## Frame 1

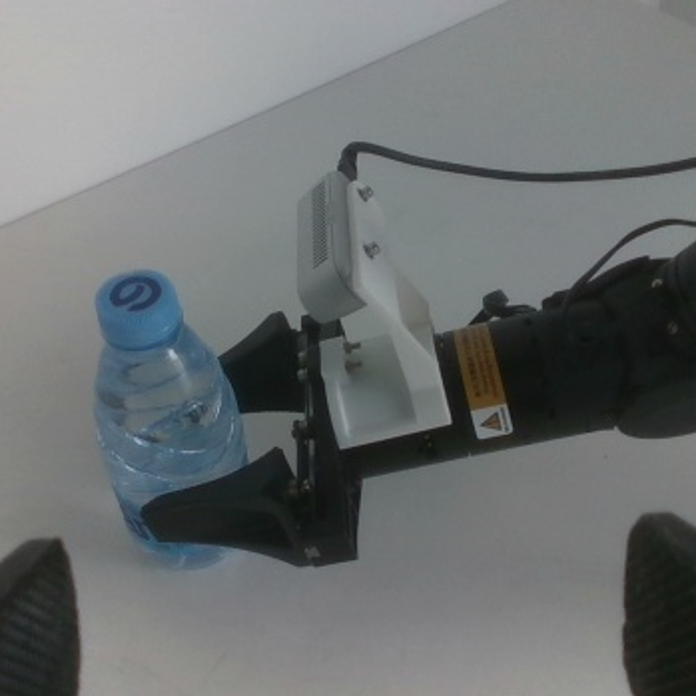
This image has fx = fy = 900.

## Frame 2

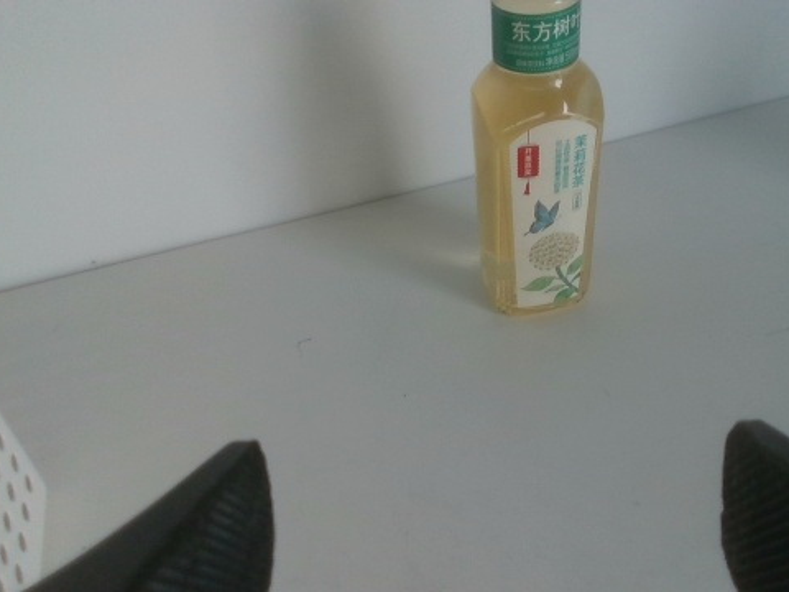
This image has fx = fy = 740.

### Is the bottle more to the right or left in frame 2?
right

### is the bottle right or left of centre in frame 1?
left

